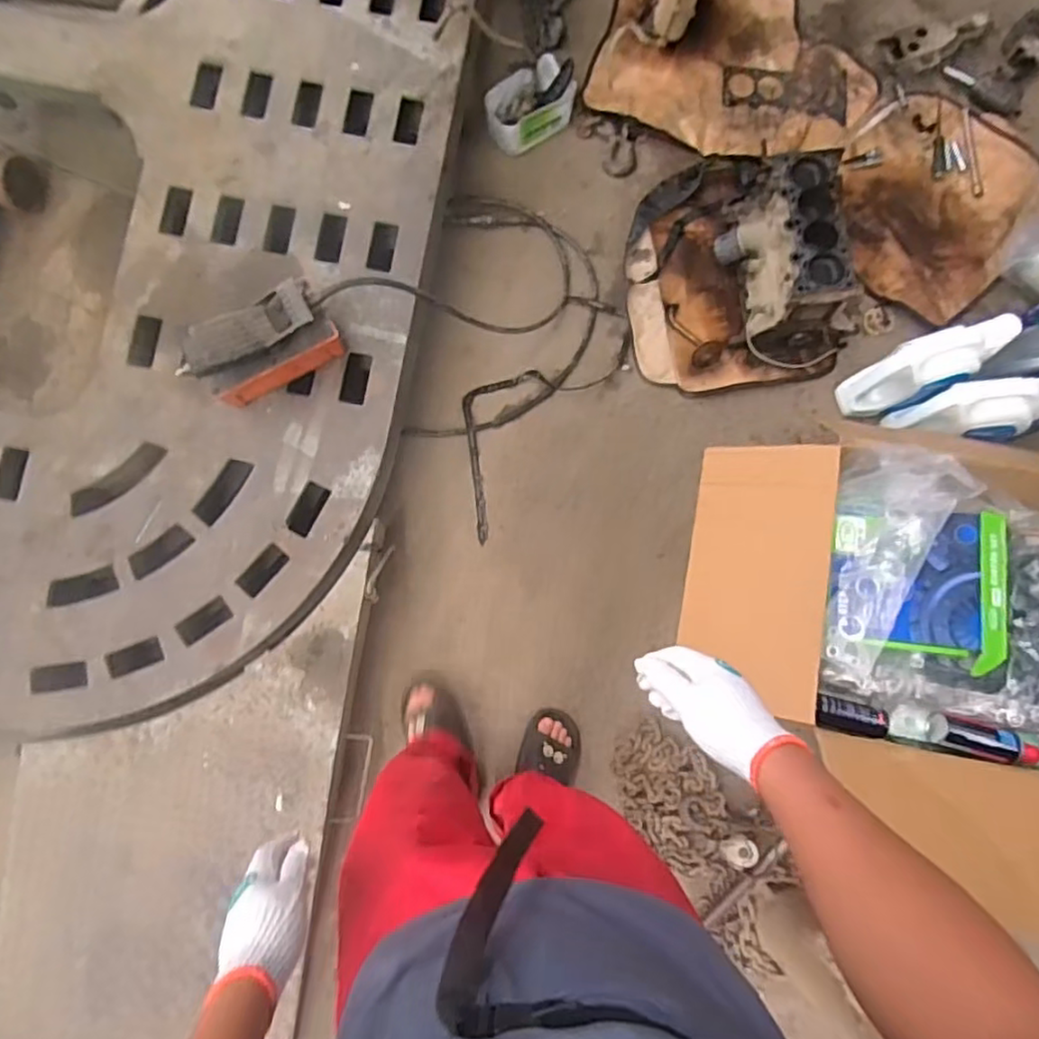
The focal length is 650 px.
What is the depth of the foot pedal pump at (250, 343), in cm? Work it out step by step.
Endpoints: (177, 375), (315, 307)
Real size ≈ 28.5 cm
Apparent size = √((315 - 177)² + (375 - 307)²) = 154 px
Depth = focal length × real size / apparent size = 650 × 28.5 / 154 = 120.3 cm
